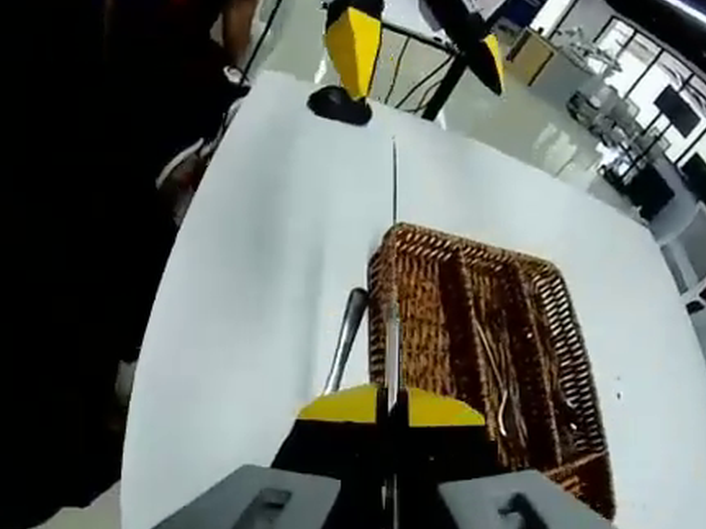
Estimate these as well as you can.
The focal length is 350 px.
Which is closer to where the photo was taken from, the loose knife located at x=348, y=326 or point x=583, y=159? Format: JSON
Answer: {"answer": "loose knife located at x=348, y=326"}
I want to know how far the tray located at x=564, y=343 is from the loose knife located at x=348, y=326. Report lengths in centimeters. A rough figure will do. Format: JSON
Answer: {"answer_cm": 27}
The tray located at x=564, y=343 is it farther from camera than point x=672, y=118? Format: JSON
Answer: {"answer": false}
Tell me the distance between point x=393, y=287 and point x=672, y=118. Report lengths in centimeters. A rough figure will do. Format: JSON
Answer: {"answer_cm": 435}
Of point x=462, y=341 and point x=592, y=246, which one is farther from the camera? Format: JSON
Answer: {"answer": "point x=592, y=246"}
